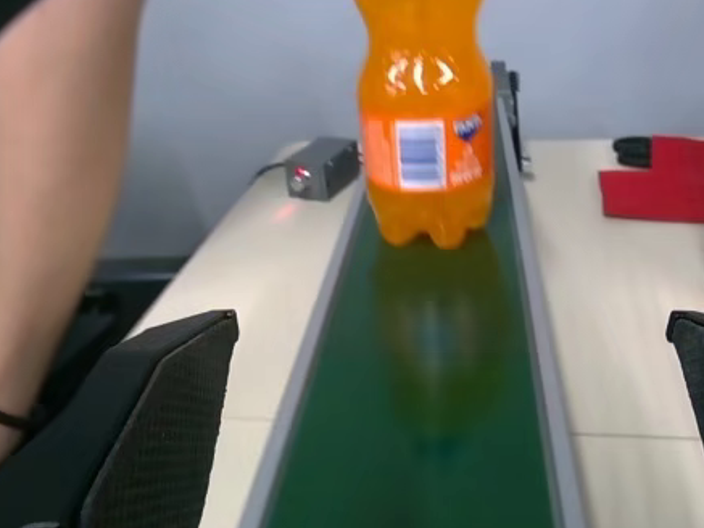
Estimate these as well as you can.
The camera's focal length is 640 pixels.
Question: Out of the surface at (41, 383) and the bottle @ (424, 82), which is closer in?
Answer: the bottle @ (424, 82)

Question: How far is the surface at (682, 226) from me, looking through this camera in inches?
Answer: 17.1 in

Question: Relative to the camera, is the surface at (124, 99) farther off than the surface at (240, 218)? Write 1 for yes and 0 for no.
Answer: 0

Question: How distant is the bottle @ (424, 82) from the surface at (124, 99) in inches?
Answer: 8.9 in

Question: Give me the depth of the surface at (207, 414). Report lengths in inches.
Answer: 3.5 in

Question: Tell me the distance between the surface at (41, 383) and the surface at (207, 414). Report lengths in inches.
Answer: 14.9 in

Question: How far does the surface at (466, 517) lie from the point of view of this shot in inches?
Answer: 6.7 in

